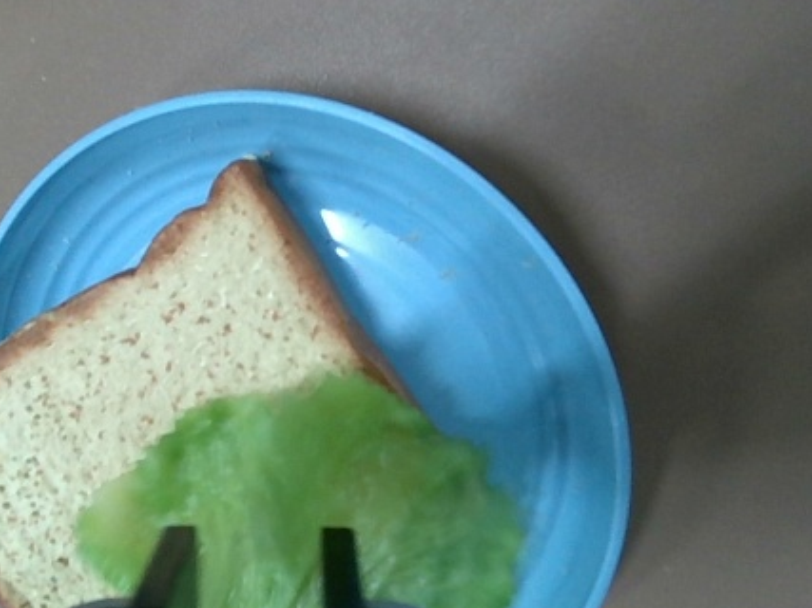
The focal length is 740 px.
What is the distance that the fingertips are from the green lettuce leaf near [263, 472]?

24 millimetres.

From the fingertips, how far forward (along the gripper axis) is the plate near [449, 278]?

42 millimetres.

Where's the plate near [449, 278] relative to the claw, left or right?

Right.

